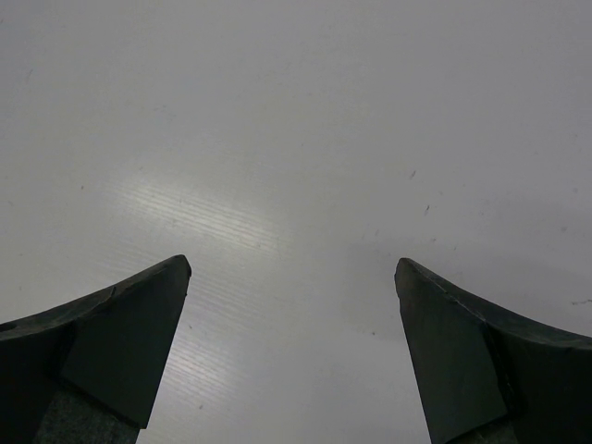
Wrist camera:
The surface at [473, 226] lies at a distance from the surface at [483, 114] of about 115 mm.
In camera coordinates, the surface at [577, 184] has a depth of 331 mm.
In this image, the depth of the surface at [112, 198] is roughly 364 mm.
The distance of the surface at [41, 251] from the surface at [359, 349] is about 322 mm.
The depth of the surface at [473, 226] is 330 mm.
